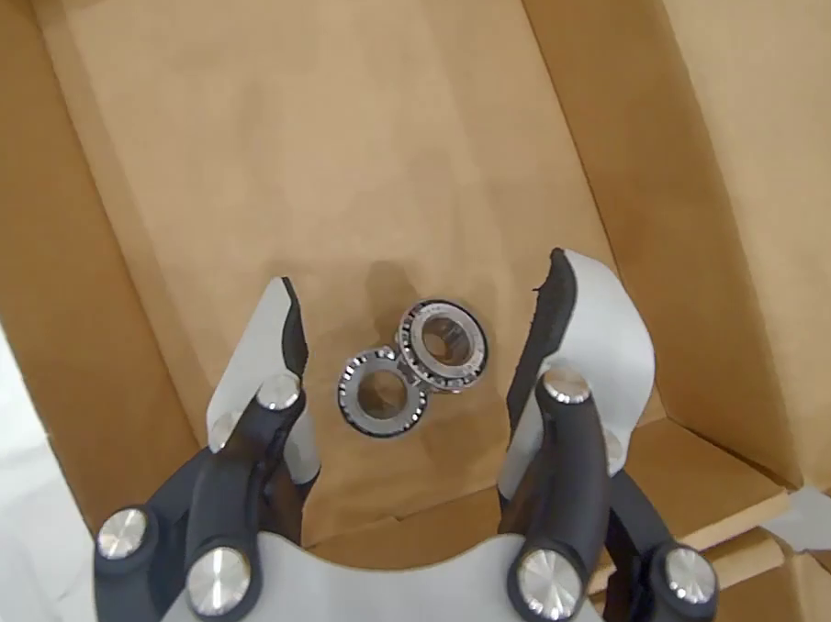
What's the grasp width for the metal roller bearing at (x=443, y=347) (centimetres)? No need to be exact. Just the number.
3
